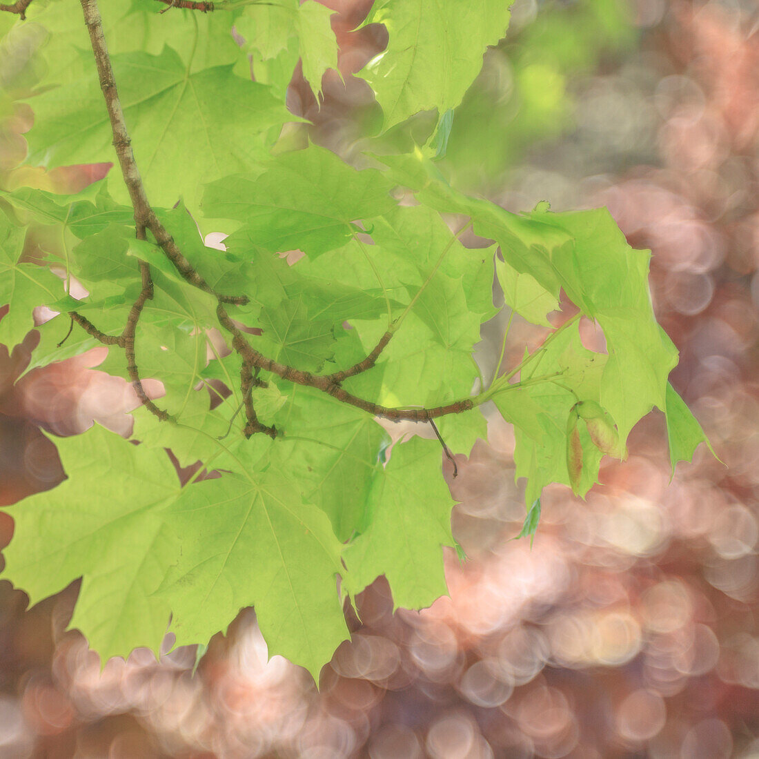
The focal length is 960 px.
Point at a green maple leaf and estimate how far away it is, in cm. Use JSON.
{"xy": [159, 123], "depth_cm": 50.0}
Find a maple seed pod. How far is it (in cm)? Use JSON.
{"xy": [574, 452], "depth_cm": 41.2}
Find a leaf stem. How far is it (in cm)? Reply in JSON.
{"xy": [524, 363], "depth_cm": 44.6}
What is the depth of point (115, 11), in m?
0.536
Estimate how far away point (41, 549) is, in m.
0.473
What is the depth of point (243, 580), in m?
0.433
